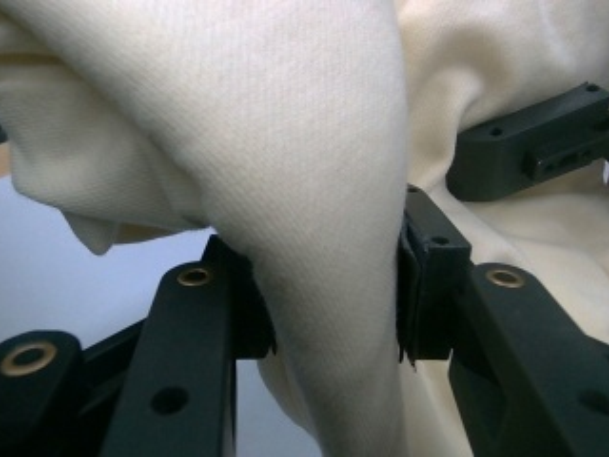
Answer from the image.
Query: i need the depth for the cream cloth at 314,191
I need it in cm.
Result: 6.6
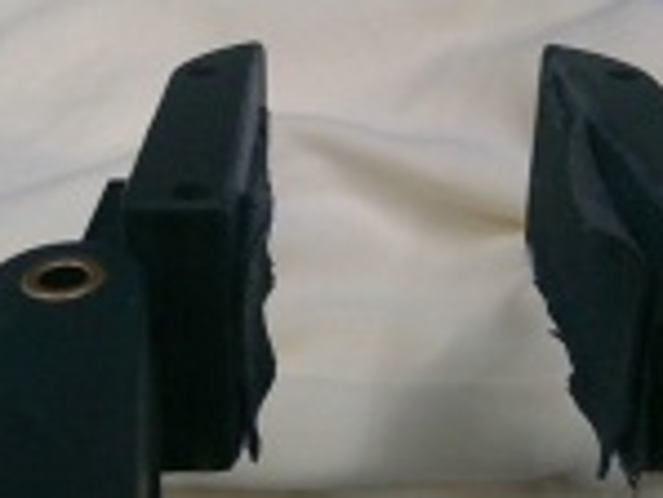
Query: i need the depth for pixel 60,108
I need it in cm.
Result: 19.0
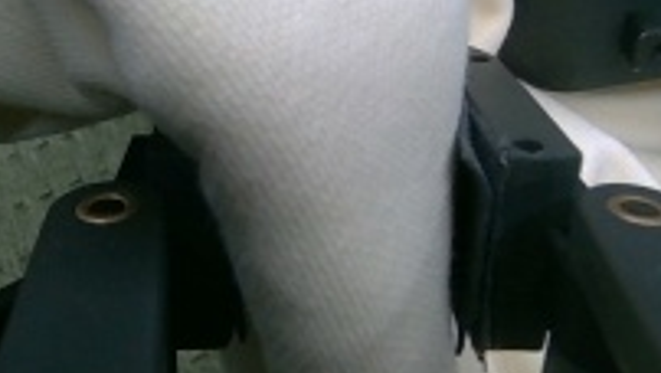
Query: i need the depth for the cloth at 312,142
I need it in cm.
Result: 6.9
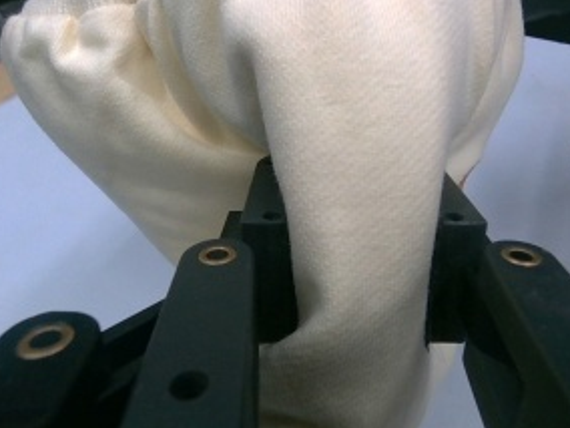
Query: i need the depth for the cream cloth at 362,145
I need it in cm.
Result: 7.6
